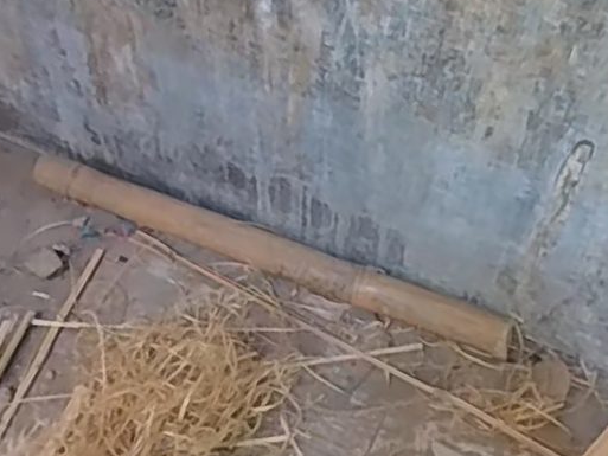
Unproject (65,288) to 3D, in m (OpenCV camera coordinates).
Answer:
(-0.398, 0.101, 1.258)

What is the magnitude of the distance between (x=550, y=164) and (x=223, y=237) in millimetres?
591

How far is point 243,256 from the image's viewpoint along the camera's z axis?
1.287 m

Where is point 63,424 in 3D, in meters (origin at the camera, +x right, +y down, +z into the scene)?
(-0.328, 0.269, 1.031)

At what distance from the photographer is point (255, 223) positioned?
1.294 metres

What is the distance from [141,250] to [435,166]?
1.850ft

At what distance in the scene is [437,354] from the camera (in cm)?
115.7

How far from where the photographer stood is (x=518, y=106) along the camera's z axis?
0.881 m

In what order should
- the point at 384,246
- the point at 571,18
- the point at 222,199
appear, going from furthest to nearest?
1. the point at 222,199
2. the point at 384,246
3. the point at 571,18

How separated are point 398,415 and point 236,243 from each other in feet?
1.319

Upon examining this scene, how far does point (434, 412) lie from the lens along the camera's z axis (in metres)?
1.089

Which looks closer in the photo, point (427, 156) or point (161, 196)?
point (427, 156)

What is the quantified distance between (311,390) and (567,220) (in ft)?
1.447

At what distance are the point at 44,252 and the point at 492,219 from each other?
2.504 ft

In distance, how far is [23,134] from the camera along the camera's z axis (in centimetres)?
148.2

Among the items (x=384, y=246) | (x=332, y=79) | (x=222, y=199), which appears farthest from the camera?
(x=222, y=199)

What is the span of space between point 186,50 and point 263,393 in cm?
51.2

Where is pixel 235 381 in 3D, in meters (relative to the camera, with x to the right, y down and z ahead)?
(-0.094, 0.212, 1.034)

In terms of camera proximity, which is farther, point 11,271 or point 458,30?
point 11,271

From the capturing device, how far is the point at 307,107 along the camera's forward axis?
1047 mm

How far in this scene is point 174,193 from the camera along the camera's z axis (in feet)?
4.414

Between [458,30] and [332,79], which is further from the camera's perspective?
[332,79]

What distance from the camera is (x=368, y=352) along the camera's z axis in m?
1.164
